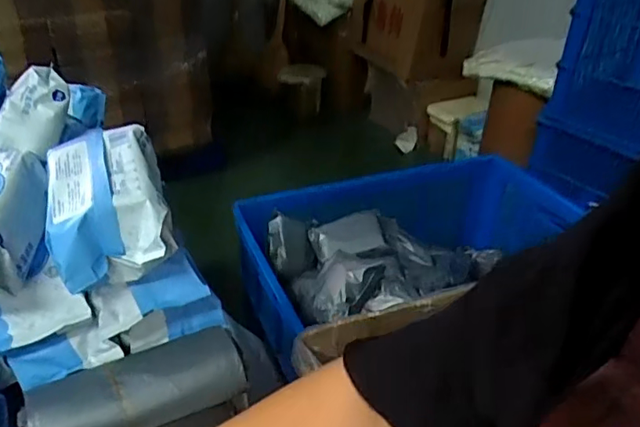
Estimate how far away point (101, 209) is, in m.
0.475
